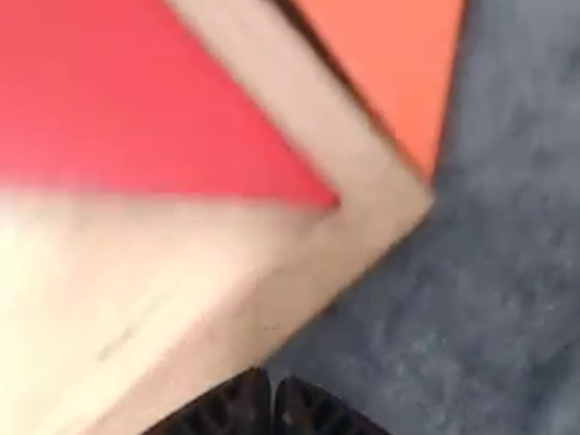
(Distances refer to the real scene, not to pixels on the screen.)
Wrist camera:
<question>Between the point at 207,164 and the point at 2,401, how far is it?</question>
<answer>2.1 inches</answer>
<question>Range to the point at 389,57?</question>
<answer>4.5 inches</answer>
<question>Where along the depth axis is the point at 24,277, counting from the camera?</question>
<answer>4.9 inches</answer>
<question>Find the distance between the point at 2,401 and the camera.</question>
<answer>5.1 inches</answer>
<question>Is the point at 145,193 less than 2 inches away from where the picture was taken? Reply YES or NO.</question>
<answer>NO</answer>
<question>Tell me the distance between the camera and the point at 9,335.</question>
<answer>5.0 inches</answer>
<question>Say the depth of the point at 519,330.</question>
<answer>5.0 inches</answer>
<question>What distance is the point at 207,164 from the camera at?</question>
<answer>4.7 inches</answer>
